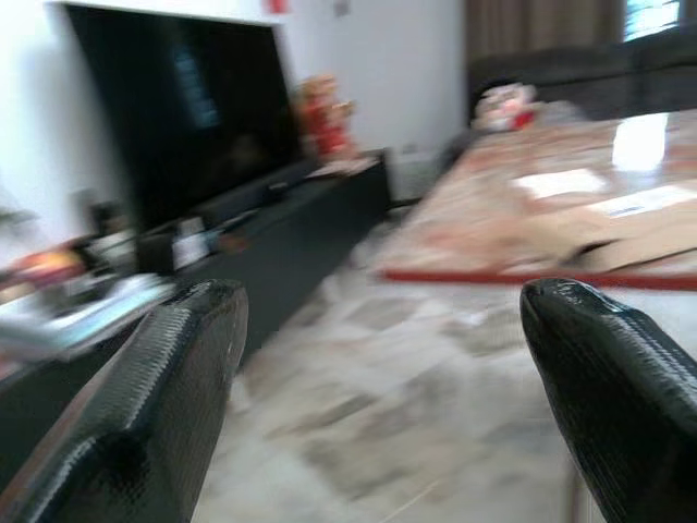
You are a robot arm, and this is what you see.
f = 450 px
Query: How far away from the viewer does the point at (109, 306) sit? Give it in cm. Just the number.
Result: 84.5
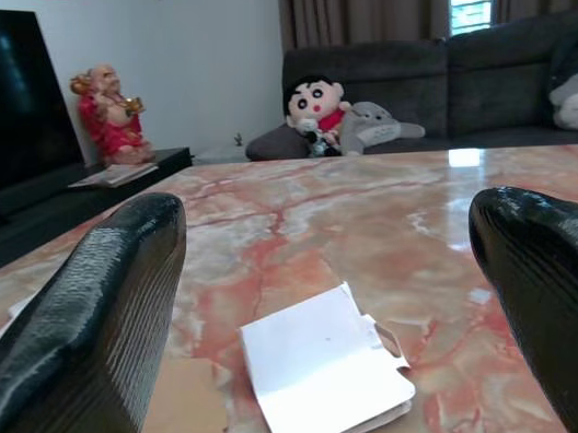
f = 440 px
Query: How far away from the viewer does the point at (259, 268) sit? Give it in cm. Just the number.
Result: 48.0
